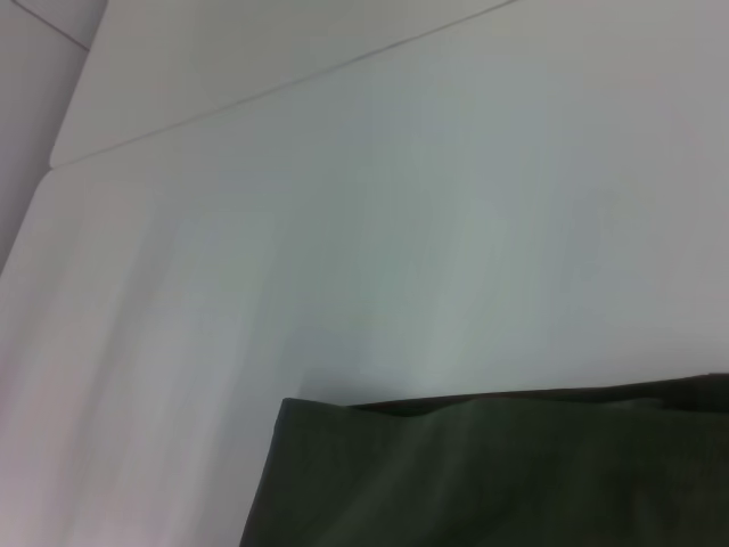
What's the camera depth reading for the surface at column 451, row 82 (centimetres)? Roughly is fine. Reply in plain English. Roughly 46cm from the viewpoint.
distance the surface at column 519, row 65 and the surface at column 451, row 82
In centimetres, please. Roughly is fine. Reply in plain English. 5cm
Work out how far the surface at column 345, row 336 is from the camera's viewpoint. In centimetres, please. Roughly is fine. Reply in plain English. The depth is 43cm.
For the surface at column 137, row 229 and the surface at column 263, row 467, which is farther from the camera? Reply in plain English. Looks like the surface at column 137, row 229.
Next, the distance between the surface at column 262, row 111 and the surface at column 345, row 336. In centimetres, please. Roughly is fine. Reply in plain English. approx 27cm
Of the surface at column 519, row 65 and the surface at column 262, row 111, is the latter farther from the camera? Yes.
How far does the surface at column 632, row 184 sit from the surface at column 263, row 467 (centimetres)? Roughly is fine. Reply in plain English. Approximately 27cm.
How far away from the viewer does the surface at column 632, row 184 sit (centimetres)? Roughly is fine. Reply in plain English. Somewhere near 34cm.
